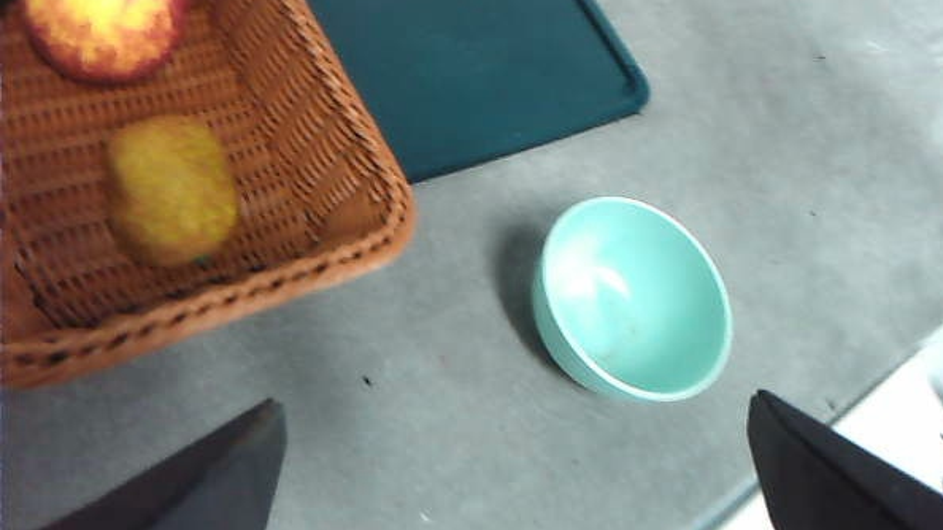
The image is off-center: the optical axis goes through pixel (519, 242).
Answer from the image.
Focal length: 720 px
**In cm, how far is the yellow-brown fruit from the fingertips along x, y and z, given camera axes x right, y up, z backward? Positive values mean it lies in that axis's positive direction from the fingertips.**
(-15.1, 5.2, -18.9)

